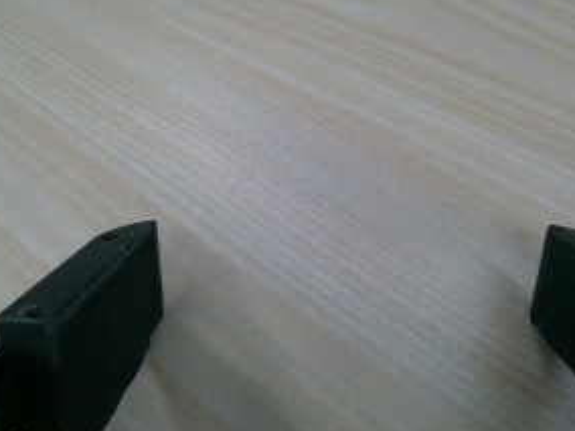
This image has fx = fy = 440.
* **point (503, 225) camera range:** 11.1 centimeters
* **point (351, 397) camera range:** 9.4 centimeters
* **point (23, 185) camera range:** 12.2 centimeters
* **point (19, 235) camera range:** 11.5 centimeters
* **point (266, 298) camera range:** 10.5 centimeters
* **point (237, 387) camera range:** 9.6 centimeters
